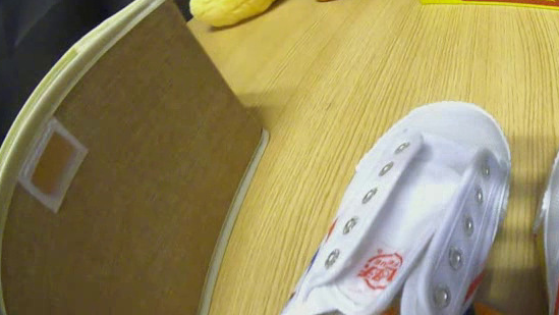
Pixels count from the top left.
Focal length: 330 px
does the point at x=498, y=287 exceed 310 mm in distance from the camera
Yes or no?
no

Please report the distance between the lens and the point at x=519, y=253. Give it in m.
0.143 m

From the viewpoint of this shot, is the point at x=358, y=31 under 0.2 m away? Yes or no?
no

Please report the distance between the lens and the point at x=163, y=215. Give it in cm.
20.6 cm

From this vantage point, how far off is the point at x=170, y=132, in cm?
21.0 cm

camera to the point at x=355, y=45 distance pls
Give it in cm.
34.3 cm

